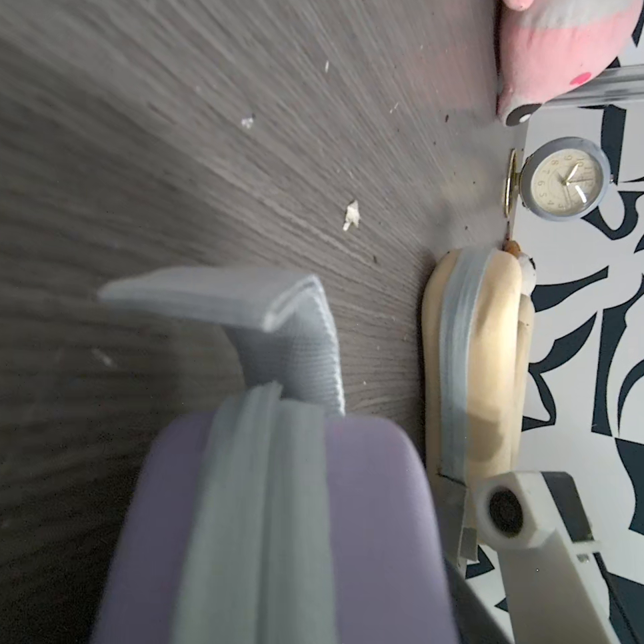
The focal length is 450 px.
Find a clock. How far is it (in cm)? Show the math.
Location: (565, 180)
Edges: (536, 150), (594, 208)
Size in pixels = √((594 − 536)² + (208 − 150)²) = 82 px
Real size ≈ 8.8 cm
Distance = focal length × real size ÷ size in pixels = 450 × 8.8 ÷ 82 = 48.3 cm
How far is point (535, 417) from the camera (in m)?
0.671
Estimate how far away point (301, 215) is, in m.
0.120
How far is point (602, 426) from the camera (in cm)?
62.9
